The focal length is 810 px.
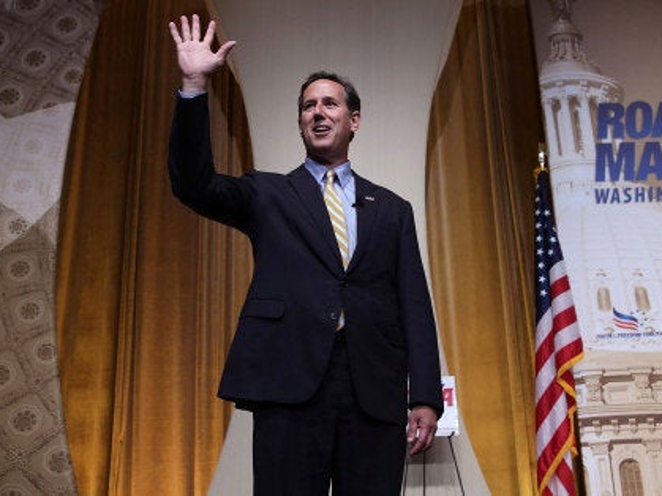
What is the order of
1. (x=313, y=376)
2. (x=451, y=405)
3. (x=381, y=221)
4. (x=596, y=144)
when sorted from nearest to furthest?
(x=313, y=376) < (x=381, y=221) < (x=451, y=405) < (x=596, y=144)

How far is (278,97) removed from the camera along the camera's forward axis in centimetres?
389

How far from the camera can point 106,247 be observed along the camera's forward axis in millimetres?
3680

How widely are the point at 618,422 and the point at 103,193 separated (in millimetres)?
2502

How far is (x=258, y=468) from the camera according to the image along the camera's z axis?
1.54 m

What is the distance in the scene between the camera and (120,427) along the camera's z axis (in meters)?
3.41

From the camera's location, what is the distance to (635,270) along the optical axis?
12.0 feet

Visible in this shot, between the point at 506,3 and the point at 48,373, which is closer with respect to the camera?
the point at 48,373

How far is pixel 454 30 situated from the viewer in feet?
13.1

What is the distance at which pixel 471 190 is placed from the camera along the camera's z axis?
3.77 m

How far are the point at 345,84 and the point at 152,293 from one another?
1.91 m

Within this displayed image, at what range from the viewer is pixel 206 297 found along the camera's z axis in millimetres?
3588

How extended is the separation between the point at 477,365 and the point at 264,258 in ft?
6.61

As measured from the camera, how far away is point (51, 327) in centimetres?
348

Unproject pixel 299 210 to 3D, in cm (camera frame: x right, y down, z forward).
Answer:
(-7, -8, 176)

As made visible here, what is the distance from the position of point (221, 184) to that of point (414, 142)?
225 centimetres

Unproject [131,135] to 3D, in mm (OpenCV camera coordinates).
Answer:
(-923, -525, 3844)

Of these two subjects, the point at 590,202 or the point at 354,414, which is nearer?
the point at 354,414

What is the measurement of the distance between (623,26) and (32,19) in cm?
286

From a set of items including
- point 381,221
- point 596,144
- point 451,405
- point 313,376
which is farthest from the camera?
point 596,144

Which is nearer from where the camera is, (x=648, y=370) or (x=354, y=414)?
(x=354, y=414)

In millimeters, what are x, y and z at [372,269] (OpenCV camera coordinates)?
(87, 45, 1723)

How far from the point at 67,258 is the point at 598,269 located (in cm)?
238
